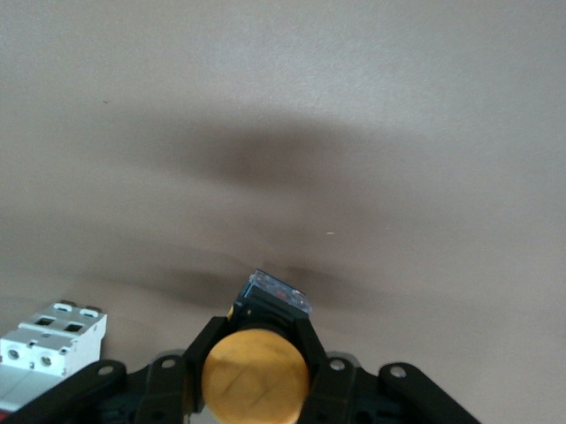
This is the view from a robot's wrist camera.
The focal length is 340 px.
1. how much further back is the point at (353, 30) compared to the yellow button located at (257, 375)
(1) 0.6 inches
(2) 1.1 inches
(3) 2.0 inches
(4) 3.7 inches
3
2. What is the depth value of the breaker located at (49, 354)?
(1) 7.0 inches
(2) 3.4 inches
1
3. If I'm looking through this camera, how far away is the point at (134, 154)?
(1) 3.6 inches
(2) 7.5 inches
2
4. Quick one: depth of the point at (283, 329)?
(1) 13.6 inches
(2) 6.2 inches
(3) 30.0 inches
2
